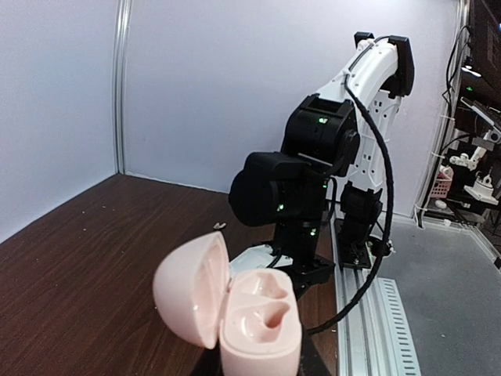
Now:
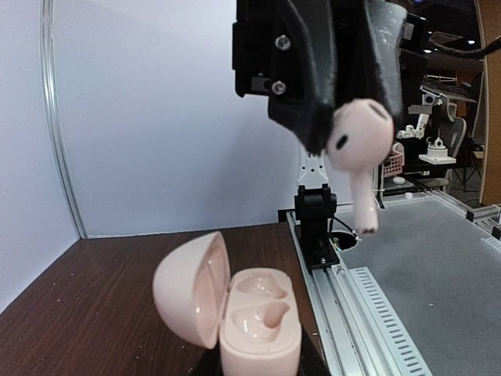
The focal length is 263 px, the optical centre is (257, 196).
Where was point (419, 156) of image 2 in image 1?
[464, 186]
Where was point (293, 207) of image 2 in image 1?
[338, 199]
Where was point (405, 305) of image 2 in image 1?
[420, 329]
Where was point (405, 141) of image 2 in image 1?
[457, 168]
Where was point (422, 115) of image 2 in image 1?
[479, 148]
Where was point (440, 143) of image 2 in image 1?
[488, 181]
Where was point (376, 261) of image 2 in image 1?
[404, 277]
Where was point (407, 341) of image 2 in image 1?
[414, 363]
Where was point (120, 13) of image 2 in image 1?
out of view
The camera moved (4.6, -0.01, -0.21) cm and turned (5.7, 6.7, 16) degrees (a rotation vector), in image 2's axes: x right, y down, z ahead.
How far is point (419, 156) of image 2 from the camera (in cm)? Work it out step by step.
In image 1: (464, 186)
Lens distortion: too large to triangulate
Depth by eye ≈ 114.2 cm
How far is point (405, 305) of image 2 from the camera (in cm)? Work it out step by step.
In image 1: (420, 329)
Lens distortion: too large to triangulate
Depth by eye ≈ 35.8 cm
